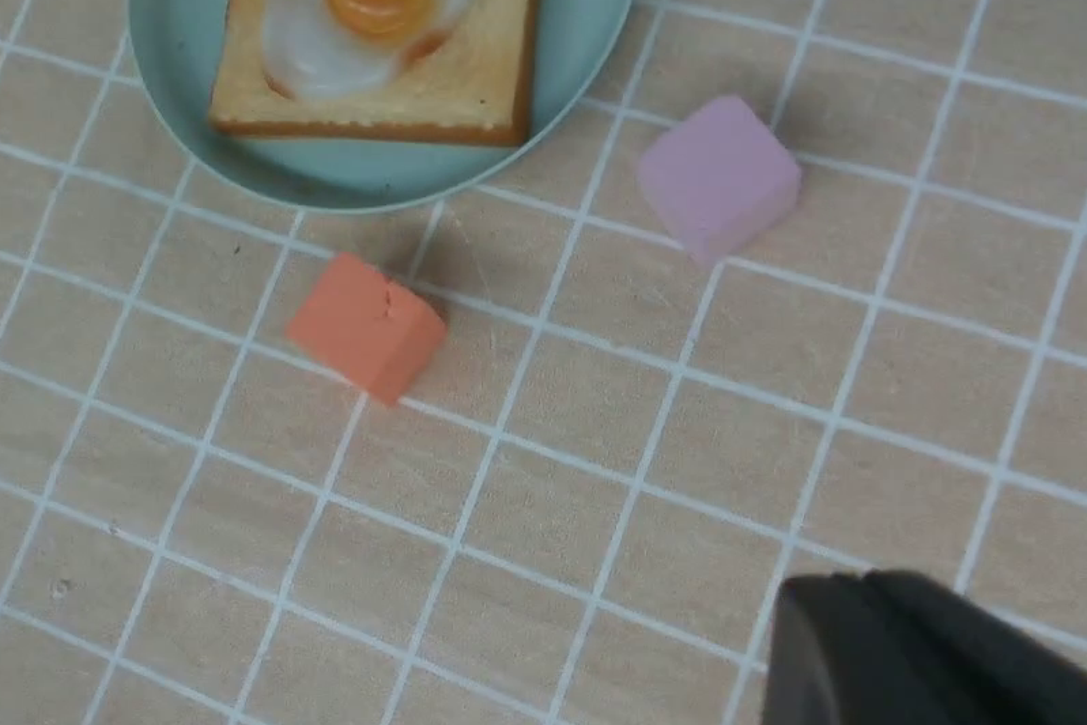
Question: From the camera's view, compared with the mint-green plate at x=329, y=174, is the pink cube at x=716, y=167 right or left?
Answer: Right.

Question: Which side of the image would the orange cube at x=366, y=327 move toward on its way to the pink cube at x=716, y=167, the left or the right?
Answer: Right.

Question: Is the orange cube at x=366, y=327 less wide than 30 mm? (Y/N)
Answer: N.

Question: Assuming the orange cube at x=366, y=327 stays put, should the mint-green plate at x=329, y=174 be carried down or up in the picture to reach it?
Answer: Down.

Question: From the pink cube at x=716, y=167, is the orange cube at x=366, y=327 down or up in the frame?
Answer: Down.

